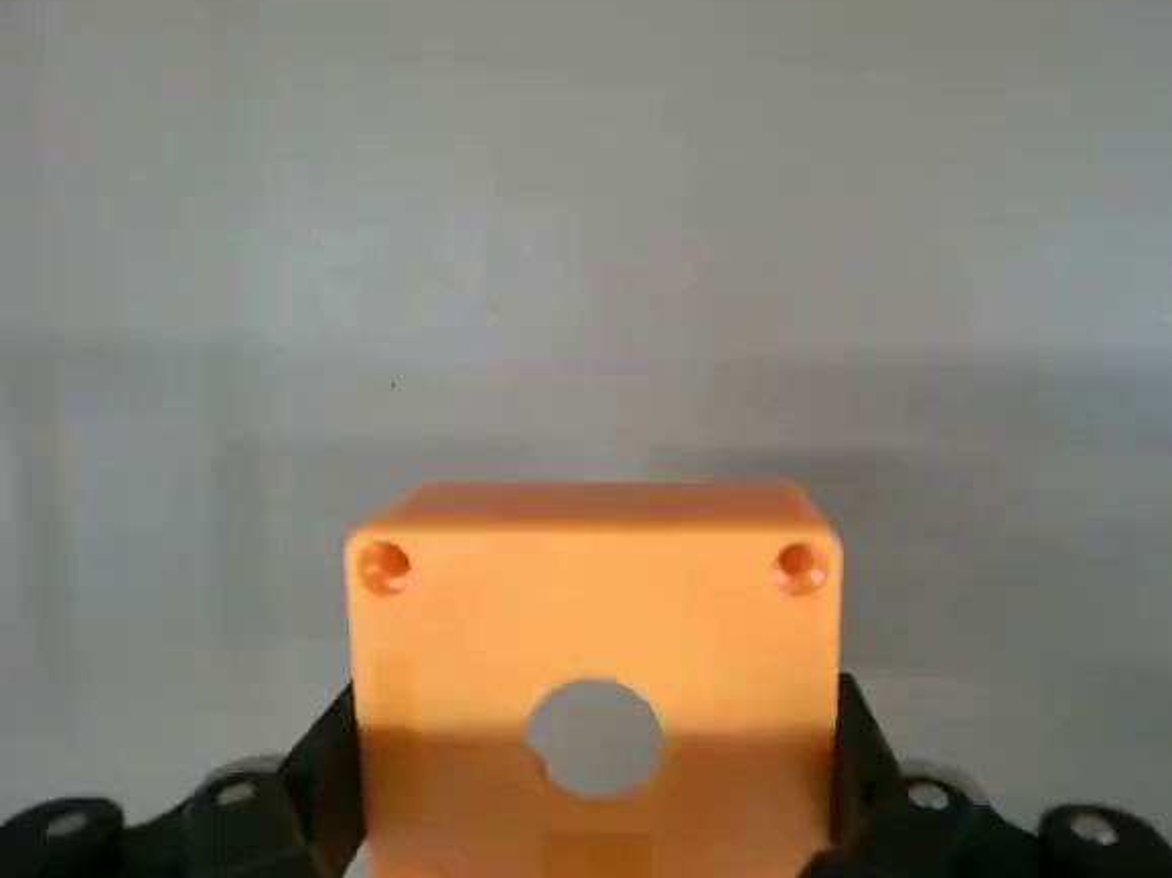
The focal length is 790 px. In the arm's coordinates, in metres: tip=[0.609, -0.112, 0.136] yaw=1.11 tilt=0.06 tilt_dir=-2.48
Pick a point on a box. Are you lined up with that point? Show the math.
Box: pixel (597, 635)
Where the gripper would land: (610, 690)
Offset right in the image ≈ 0.003 m
Offset up in the image ≈ 0.024 m
Image right, in the arm's axes = (cos(yaw), sin(yaw)) = (cos(1.11), sin(1.11)) = (0.445, 0.896)
Image up, in the arm's axes = (-sin(yaw), cos(yaw)) = (-0.896, 0.445)
Move = offset right × image right + offset up × image up = 0.003 × (0.445, 0.896) + 0.024 × (-0.896, 0.445) = (-0.020, 0.013) m
New position = tip + move = (0.609, -0.112) + (-0.020, 0.013) = (0.589, -0.099) m
Distance to move = √((-0.020)² + 0.013²) = 0.024 m
Lined up (within 0.02 m)? 0.024 ≥ 0.02, so no
